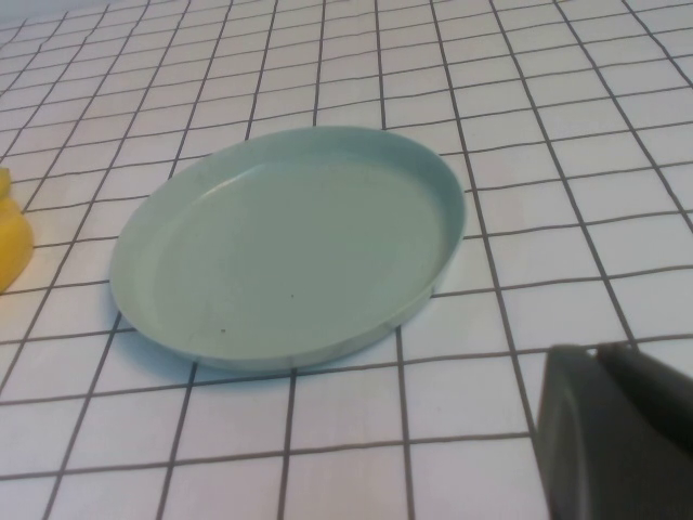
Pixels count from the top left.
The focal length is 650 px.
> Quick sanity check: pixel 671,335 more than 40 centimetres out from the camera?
no
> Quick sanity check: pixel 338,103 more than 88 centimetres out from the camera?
no
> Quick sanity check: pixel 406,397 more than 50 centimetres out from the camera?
no
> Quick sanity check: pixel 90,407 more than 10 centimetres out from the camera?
yes
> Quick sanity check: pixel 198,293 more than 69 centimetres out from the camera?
no
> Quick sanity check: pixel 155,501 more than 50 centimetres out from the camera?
no
